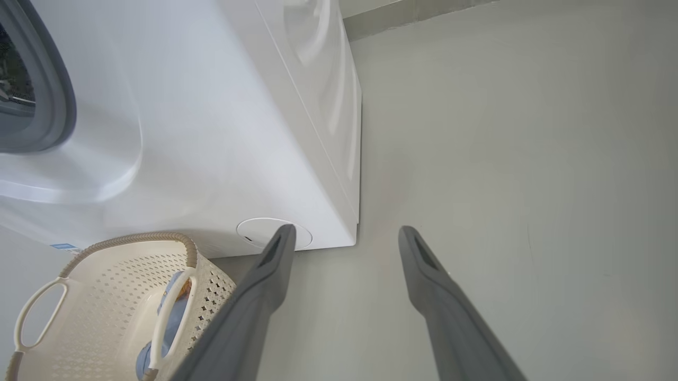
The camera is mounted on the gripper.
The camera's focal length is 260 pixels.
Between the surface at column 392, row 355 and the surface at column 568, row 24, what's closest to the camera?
surface at column 392, row 355
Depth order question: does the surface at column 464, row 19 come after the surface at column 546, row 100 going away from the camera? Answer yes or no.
Yes
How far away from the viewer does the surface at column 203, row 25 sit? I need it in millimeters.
148
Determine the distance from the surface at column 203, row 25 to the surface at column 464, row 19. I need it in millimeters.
758
